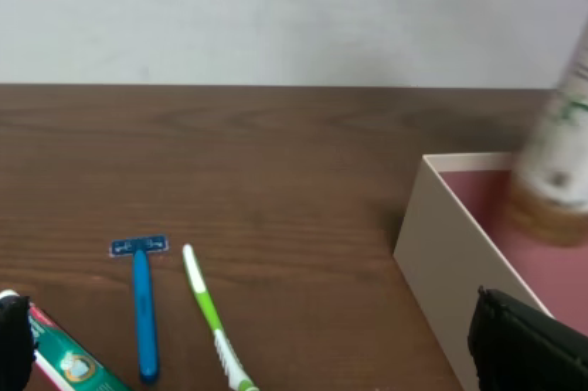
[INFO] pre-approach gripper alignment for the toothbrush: 0.1 in left / 5.8 in down.
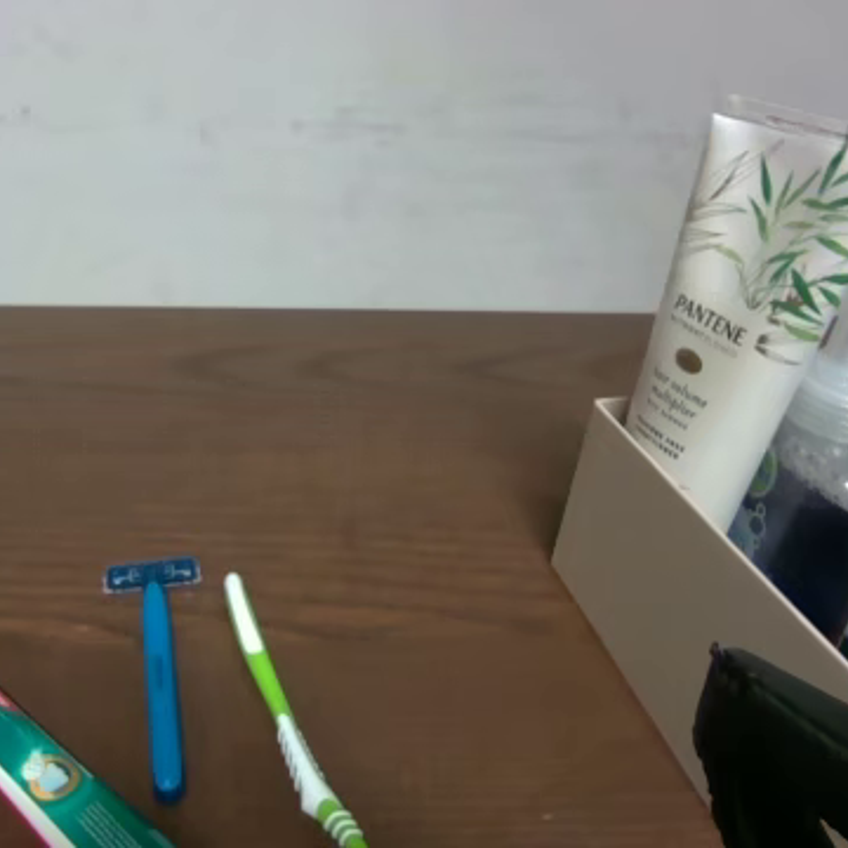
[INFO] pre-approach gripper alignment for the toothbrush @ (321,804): 0.1 in right / 5.8 in down.
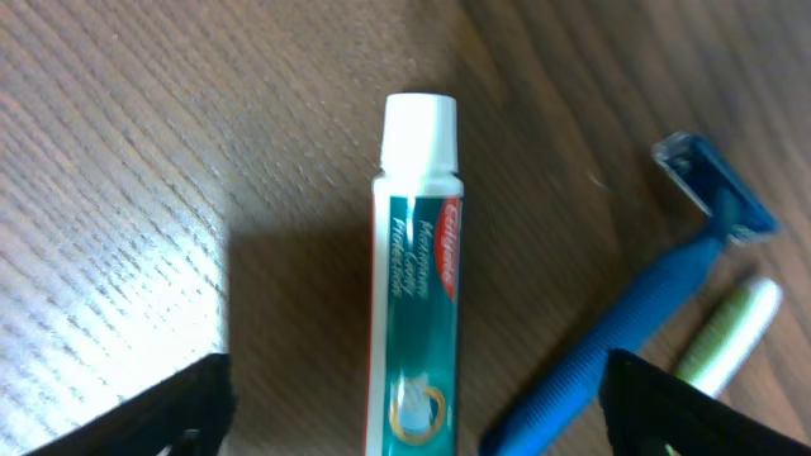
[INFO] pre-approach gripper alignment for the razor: 3.9 in right / 0.8 in up.
